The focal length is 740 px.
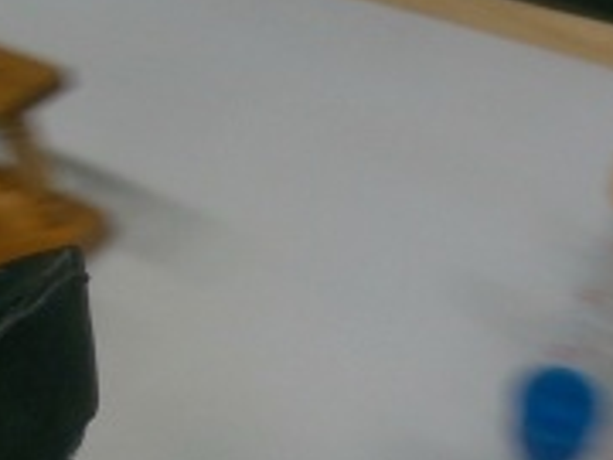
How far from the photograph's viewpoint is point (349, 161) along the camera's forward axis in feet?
1.236

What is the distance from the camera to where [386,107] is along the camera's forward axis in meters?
0.413

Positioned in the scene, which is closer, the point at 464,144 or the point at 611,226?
the point at 611,226

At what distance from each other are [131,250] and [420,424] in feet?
0.499

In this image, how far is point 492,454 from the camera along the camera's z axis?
248 millimetres

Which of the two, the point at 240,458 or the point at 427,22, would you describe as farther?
the point at 427,22

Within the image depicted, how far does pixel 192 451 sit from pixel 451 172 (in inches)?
7.38

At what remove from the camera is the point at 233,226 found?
1.129 ft

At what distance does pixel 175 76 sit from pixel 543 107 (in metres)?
0.215

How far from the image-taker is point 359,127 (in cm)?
40.1

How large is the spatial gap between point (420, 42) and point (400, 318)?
0.762 feet

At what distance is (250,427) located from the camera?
26.4cm

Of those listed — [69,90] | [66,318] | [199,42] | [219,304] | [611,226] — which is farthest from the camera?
[199,42]

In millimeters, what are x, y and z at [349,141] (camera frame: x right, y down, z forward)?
(23, -47, 390)

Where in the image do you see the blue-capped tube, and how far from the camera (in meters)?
(549, 417), 0.126 meters

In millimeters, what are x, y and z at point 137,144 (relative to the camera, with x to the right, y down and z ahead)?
(-87, -44, 397)

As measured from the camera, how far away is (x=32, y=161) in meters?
0.303

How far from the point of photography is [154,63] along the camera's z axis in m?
0.462
